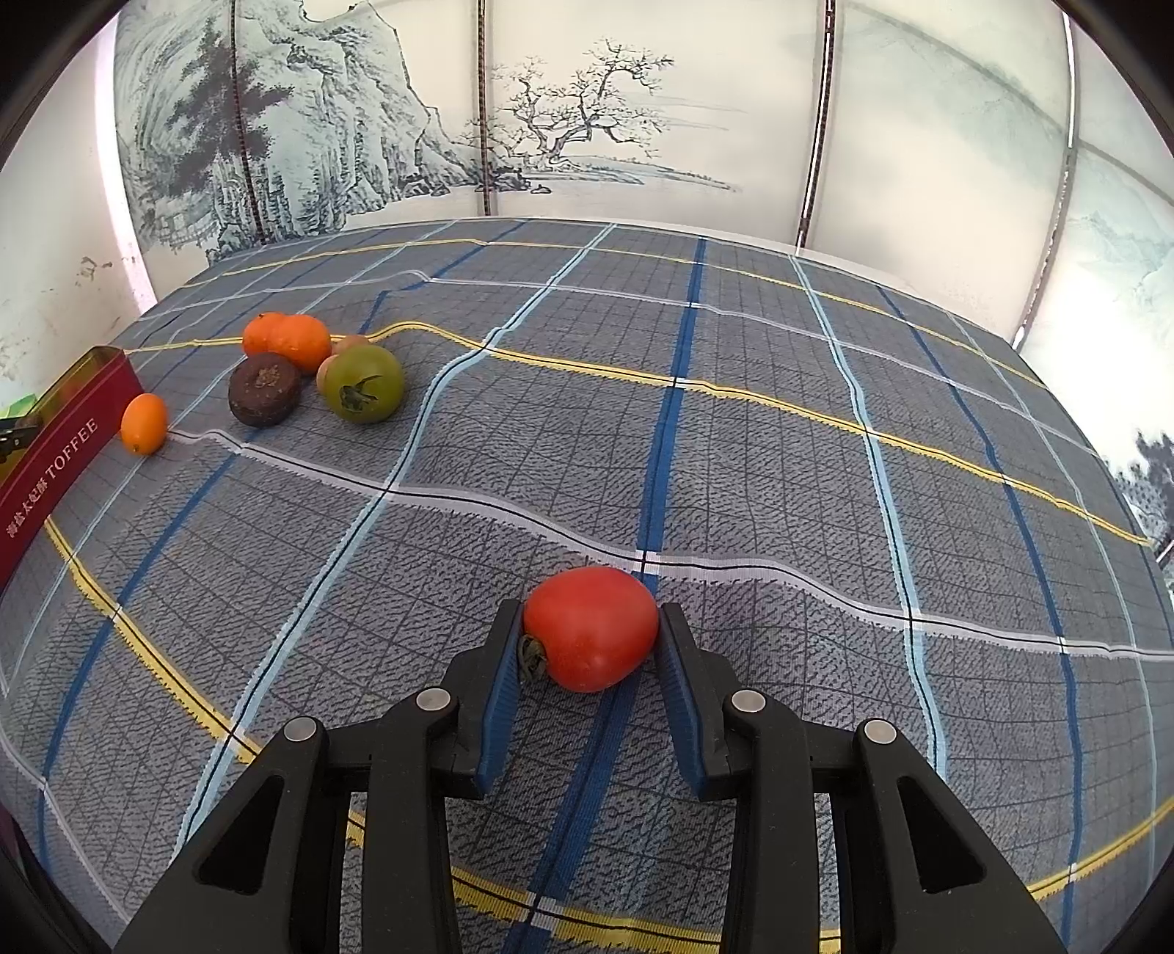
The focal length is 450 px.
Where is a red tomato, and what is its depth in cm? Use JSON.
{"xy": [591, 628], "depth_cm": 10.4}
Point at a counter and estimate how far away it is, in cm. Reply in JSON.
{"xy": [808, 478], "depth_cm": 17.7}
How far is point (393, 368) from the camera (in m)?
0.184
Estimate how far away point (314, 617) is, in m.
0.127
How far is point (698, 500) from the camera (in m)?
0.166
